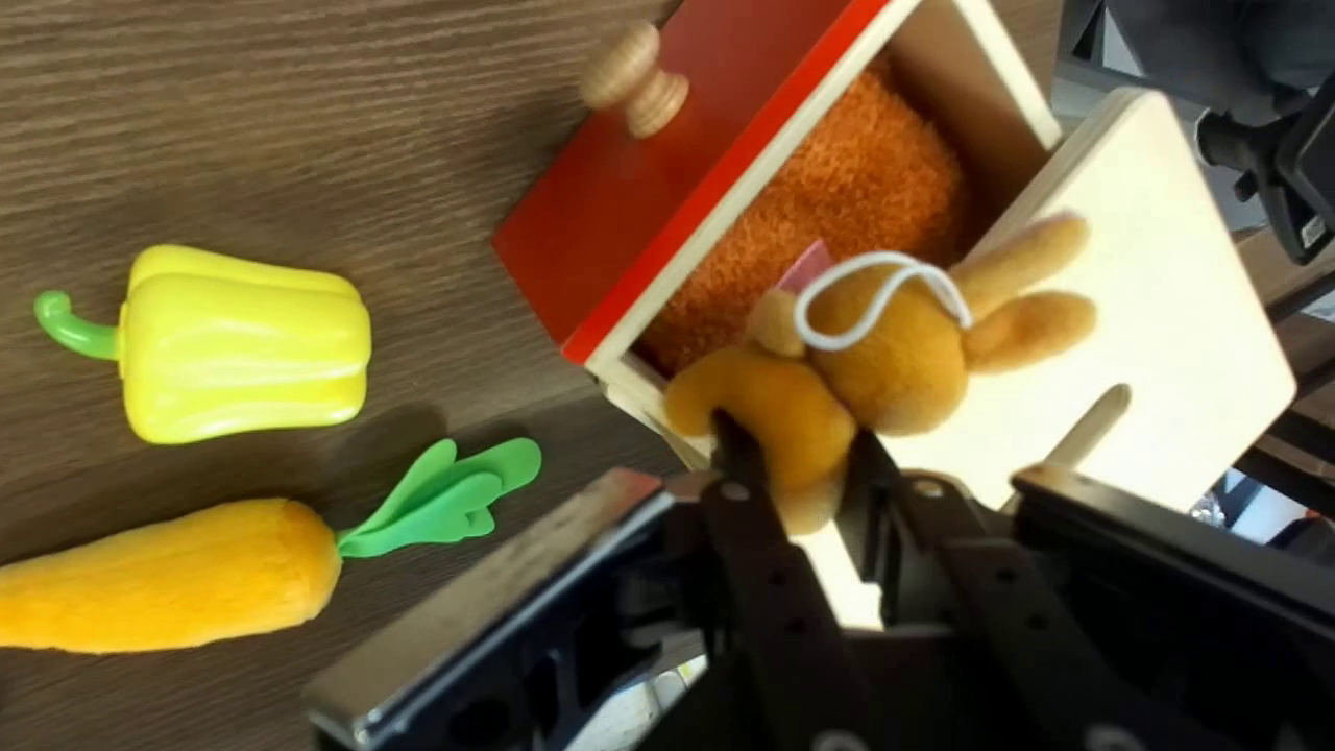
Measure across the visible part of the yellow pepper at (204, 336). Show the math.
Physical span ≈ 5.0 cm
Edges: (194, 247), (217, 437)
Apparent span = √((217 - 194)² + (437 - 247)²) = 191 px
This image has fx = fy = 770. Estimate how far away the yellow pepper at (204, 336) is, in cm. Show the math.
Depth = focal length × physical span / apparent span = 770 × 5.0 / 191 = 20.2 cm
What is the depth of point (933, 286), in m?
0.152
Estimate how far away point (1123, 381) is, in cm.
22.1
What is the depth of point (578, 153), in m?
0.231
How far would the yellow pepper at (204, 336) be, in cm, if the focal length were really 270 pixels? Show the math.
Depth = focal length × physical span / apparent span = 270 × 5.0 / 191 = 7.1 cm
